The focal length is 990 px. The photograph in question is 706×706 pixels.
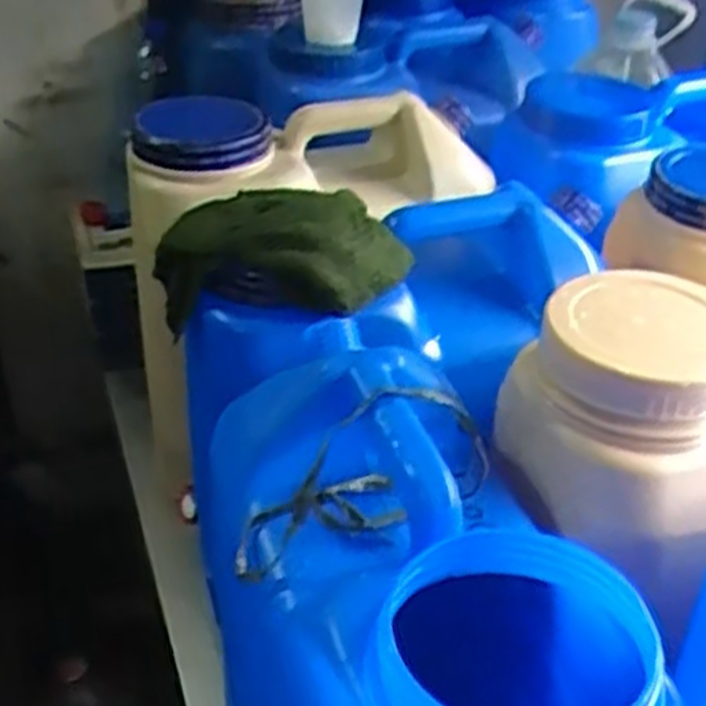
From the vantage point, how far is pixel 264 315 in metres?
0.654

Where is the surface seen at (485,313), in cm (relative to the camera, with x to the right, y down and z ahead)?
(10.3, -3.1, 77.2)

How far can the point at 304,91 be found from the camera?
1.013 meters

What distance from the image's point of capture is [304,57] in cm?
100.7

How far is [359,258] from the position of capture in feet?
2.083

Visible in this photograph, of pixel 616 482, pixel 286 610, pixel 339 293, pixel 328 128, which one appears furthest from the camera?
pixel 328 128

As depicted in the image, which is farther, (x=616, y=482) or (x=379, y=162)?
(x=379, y=162)

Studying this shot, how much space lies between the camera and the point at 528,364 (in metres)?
0.611

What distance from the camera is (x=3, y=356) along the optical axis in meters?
1.313

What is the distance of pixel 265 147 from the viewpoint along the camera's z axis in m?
0.830

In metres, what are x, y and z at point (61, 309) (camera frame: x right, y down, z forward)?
(-0.374, -0.055, 1.259)

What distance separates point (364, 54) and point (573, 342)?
56.9 cm

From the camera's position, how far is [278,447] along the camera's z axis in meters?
0.557

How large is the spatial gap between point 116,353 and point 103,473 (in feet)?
0.846

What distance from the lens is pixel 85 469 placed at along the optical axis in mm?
1422

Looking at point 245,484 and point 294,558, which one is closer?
point 294,558

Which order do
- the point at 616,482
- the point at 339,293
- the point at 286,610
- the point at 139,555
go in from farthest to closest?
the point at 139,555
the point at 339,293
the point at 616,482
the point at 286,610

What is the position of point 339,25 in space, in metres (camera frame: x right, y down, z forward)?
(-0.013, -0.331, 0.997)

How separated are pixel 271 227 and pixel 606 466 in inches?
10.10

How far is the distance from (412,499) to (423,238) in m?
0.275

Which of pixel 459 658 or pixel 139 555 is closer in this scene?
pixel 459 658

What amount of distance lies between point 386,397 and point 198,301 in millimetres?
192

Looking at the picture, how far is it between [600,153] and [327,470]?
18.72 inches
